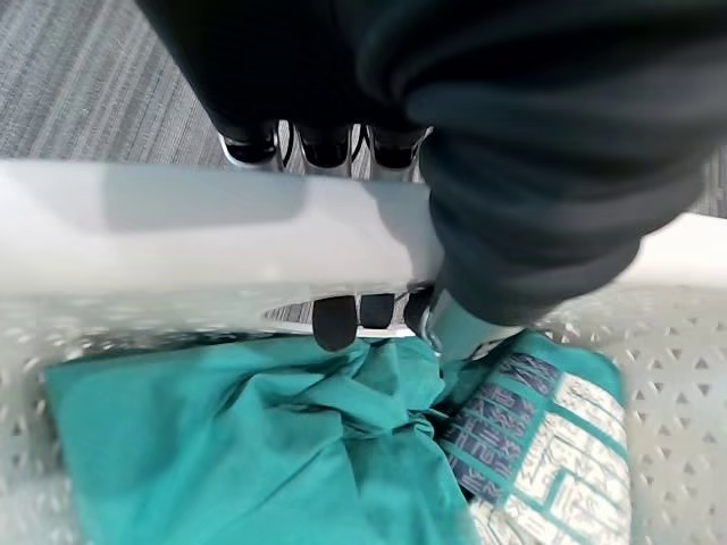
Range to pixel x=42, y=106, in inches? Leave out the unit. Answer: 19.4
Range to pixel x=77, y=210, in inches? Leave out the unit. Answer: 2.5
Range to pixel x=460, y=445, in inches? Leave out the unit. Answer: 7.3
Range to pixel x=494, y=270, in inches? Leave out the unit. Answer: 2.6
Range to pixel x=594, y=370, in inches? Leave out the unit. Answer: 8.2
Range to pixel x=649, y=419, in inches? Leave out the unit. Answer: 7.9
